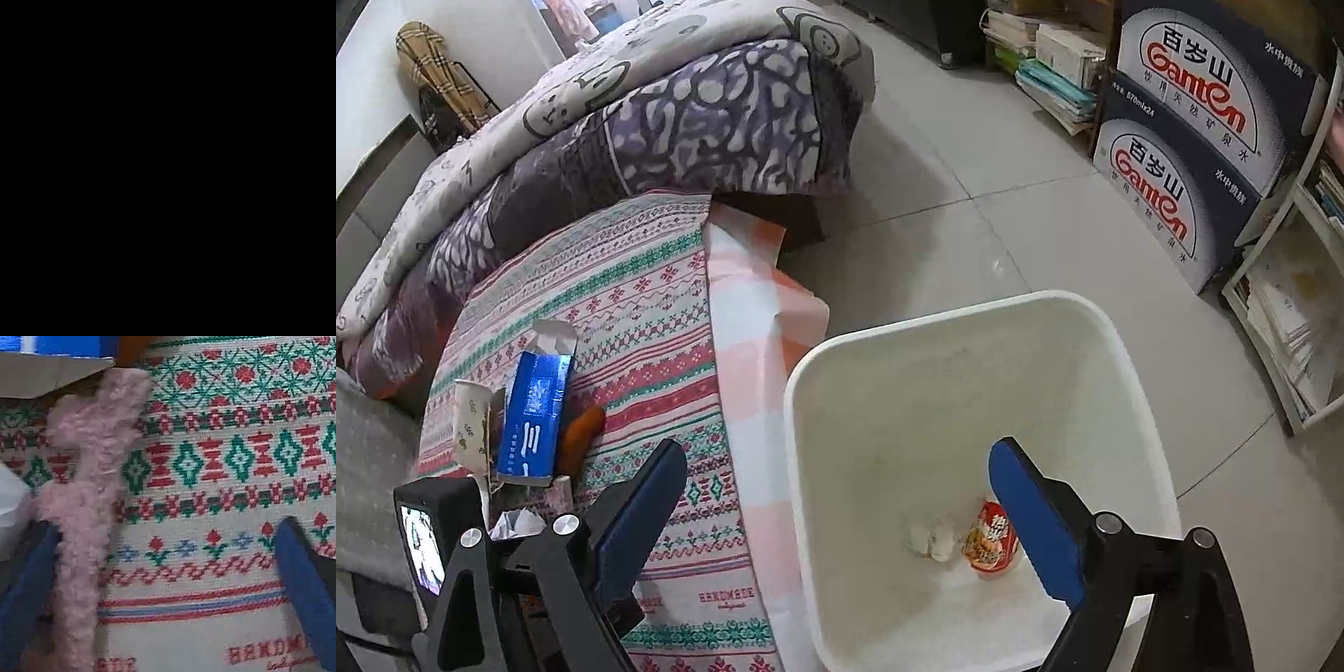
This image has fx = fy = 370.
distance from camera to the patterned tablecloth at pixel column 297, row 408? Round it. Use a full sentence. The camera is separated from the patterned tablecloth at pixel column 297, row 408 by 5 inches.
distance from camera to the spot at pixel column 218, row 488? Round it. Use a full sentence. The camera is separated from the spot at pixel column 218, row 488 by 5 inches.
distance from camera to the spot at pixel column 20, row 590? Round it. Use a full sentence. The camera is separated from the spot at pixel column 20, row 590 by 3 inches.
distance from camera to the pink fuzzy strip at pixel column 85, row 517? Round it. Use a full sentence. The camera is separated from the pink fuzzy strip at pixel column 85, row 517 by 5 inches.
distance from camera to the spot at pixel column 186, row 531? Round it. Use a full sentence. The camera is separated from the spot at pixel column 186, row 531 by 5 inches.
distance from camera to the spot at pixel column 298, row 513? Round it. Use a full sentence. The camera is separated from the spot at pixel column 298, row 513 by 5 inches.
